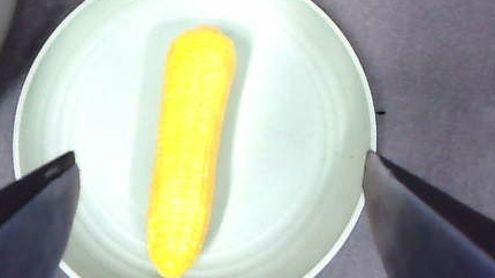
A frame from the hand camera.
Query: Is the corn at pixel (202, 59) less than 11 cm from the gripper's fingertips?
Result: No.
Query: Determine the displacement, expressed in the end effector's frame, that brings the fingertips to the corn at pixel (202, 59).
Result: Left 1.1 cm, down 2.8 cm, forward 15.0 cm.
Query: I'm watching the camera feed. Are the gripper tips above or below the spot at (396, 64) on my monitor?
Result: Below.
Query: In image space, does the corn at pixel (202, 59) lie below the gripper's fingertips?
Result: No.
